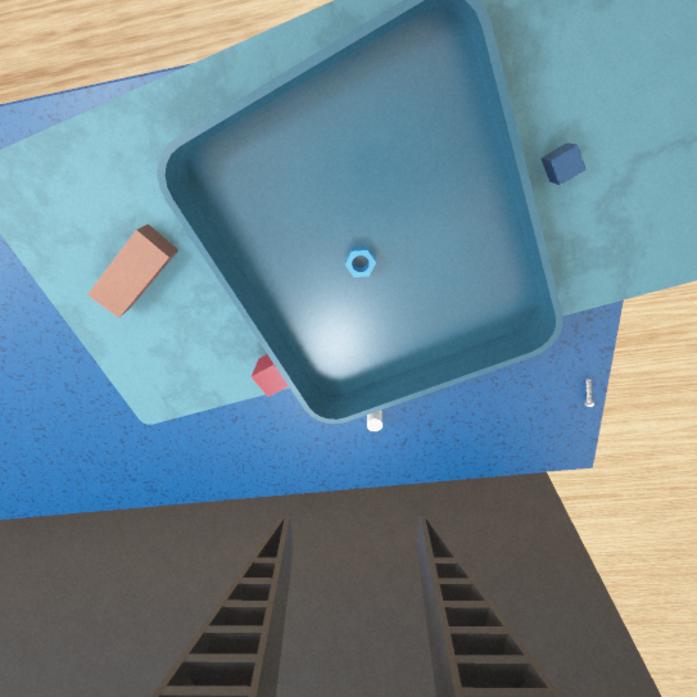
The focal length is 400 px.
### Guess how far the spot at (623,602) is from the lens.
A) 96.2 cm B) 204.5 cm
B) 204.5 cm

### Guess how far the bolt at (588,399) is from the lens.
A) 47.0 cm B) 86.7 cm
A) 47.0 cm

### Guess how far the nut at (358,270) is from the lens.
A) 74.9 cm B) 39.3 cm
B) 39.3 cm

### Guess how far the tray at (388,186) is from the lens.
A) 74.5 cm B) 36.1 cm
B) 36.1 cm

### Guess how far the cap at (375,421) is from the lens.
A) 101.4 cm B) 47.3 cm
B) 47.3 cm

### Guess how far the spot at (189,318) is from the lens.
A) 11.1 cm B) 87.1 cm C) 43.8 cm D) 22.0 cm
C) 43.8 cm

